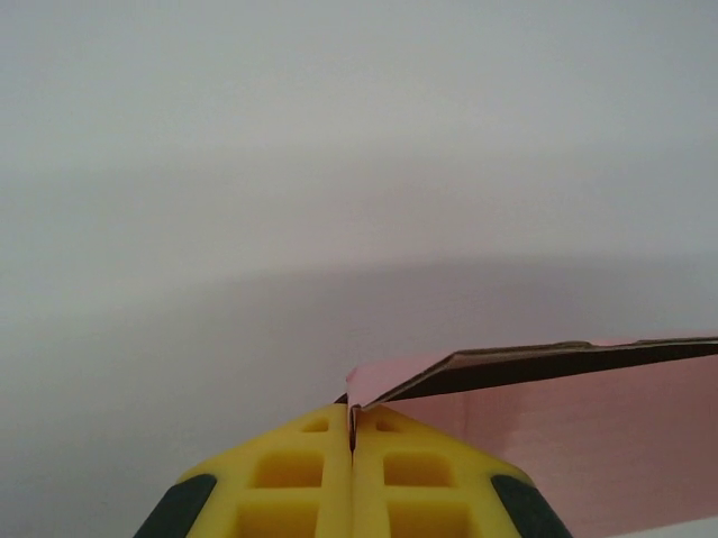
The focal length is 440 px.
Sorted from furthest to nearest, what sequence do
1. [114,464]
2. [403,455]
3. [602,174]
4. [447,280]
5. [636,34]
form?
[636,34] → [602,174] → [447,280] → [114,464] → [403,455]

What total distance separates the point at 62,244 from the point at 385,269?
15.8cm

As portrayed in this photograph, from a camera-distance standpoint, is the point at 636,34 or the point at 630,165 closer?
the point at 630,165

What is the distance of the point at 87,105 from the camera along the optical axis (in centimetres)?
24.3

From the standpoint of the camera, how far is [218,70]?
0.265 meters

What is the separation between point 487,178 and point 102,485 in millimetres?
239

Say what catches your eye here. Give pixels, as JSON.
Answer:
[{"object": "box", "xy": [572, 430]}]

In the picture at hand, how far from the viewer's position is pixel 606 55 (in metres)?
0.315

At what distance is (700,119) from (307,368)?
0.310 m

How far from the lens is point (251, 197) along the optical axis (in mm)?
232

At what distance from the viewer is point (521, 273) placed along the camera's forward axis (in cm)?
23.3

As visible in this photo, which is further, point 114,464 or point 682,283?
point 682,283

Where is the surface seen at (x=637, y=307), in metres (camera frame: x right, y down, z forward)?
(0.148, 0.020, 0.233)

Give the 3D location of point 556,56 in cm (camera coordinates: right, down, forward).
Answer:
(13.9, -14.9, 30.8)

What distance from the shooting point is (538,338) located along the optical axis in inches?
8.61

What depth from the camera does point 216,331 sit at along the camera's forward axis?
0.201 m

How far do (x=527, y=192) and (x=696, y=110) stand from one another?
0.155 m

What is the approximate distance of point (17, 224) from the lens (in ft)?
0.689
